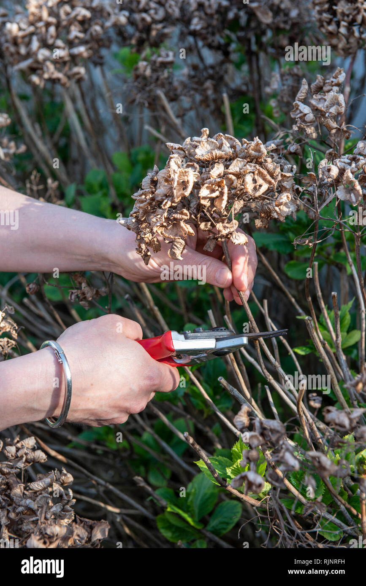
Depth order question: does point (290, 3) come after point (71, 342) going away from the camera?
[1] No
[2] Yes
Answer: 2
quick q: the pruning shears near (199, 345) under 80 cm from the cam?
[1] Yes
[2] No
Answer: 1
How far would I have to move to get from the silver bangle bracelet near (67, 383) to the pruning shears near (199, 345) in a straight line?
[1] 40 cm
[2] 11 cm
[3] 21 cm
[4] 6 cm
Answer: 2
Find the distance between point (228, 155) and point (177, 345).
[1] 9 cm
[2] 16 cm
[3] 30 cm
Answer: 2
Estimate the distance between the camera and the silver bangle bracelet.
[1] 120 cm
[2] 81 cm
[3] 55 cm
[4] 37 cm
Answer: 3
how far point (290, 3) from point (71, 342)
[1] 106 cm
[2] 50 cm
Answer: 2
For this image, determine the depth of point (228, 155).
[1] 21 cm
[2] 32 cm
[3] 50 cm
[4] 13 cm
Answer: 3
